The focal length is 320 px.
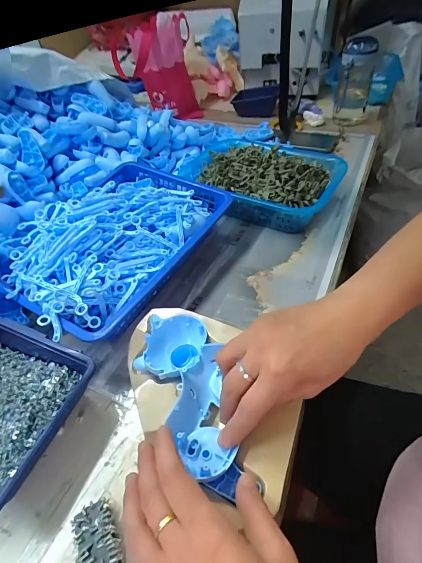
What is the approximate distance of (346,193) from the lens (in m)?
0.565

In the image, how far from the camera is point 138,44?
2.702ft

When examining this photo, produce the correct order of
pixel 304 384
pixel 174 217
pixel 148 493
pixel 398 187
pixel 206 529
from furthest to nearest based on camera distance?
pixel 398 187 > pixel 174 217 > pixel 304 384 > pixel 148 493 > pixel 206 529

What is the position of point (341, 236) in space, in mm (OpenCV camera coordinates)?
(202, -69, 493)

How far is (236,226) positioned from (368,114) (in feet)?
1.696

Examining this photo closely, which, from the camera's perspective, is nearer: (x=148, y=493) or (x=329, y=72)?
(x=148, y=493)

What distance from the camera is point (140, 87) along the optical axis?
3.538 feet

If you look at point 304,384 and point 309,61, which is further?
point 309,61

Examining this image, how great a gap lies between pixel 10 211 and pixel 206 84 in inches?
31.85

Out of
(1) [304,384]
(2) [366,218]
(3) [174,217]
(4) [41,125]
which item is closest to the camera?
(1) [304,384]

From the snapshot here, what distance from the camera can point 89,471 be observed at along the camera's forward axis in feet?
0.976

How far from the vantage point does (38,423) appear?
30.3 centimetres

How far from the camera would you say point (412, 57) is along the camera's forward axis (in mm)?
1036

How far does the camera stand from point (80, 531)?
0.256 metres

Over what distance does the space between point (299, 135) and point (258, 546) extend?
0.787m

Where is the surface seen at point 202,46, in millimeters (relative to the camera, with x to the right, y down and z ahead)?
(-28, -819, 1106)

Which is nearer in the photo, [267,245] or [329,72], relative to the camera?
[267,245]

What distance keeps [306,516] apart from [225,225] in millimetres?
435

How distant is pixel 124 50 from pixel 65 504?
4.672ft

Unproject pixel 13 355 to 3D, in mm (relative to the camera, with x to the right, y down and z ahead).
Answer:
(-218, 82, 354)

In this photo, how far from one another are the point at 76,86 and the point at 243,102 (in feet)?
1.462

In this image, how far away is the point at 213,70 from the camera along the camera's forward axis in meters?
1.005

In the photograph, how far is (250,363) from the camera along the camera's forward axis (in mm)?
250
